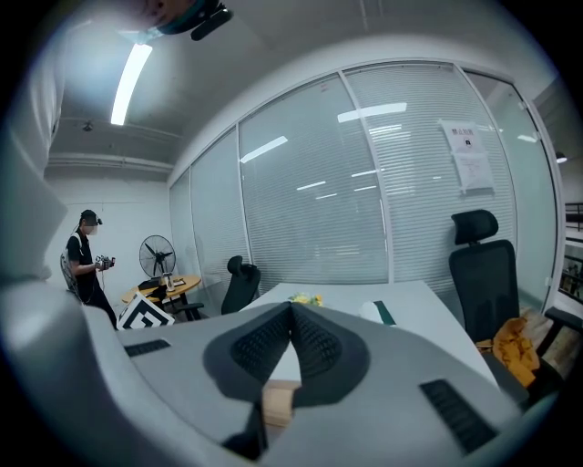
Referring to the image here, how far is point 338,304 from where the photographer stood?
64.3 centimetres

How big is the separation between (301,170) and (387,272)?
0.89 meters

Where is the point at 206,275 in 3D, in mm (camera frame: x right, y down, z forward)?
(-1167, 562, 1614)

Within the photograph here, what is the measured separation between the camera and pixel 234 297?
3.413ft

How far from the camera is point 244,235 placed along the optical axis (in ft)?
3.96

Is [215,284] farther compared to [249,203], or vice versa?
[215,284]

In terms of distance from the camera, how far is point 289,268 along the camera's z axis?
103.1cm

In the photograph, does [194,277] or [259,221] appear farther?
[194,277]

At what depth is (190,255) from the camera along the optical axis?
1794 millimetres

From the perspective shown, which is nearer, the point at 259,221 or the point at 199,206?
the point at 259,221

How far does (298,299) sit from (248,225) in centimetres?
81.6

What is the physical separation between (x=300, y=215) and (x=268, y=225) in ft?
0.94

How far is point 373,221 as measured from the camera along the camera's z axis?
29.63 inches

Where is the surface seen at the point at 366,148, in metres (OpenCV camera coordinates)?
(0.456, -0.531, 0.723)

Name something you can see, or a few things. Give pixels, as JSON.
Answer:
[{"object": "person", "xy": [86, 264]}, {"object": "fan", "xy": [157, 254]}]

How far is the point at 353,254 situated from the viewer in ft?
2.68

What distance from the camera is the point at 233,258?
1.09 m

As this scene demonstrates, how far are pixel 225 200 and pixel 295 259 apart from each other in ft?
3.08
